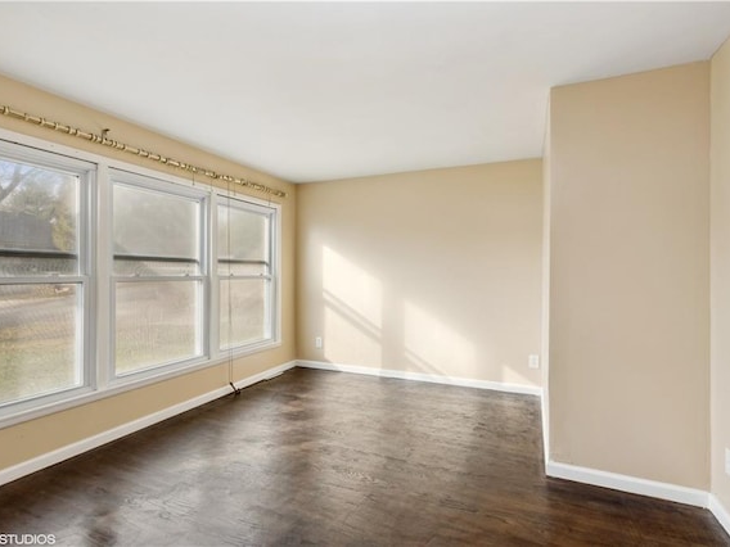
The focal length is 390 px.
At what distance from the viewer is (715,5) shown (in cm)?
177

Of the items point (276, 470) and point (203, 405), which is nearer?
point (276, 470)

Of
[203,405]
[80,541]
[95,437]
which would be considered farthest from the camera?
[203,405]

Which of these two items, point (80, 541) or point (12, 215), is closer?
point (80, 541)

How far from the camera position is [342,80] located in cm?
246

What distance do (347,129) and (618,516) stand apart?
3.17 metres

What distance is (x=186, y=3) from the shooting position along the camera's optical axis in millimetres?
1754

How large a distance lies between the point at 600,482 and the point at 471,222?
280cm

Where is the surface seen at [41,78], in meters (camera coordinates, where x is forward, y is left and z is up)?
(2.48, 2.04, 1.23)

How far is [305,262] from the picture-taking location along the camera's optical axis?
5423 millimetres

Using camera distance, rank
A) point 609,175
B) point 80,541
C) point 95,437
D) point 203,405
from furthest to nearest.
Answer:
point 203,405, point 95,437, point 609,175, point 80,541

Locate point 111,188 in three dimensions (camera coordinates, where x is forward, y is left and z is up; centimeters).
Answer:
(309, 200, 67)

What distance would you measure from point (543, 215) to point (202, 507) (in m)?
3.81

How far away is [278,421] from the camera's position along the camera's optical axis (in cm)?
344

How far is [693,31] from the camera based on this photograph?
6.42ft

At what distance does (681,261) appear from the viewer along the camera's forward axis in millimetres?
2259

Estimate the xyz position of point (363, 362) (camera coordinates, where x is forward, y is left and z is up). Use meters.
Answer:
(5.07, 0.03, -1.15)

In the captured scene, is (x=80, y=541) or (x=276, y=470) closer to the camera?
(x=80, y=541)

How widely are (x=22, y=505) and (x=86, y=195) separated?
80.0 inches

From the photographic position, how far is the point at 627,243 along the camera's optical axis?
236 centimetres

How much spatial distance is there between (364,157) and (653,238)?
2.72m

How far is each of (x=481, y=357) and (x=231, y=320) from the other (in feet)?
9.27

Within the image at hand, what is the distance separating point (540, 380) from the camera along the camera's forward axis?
4206 mm
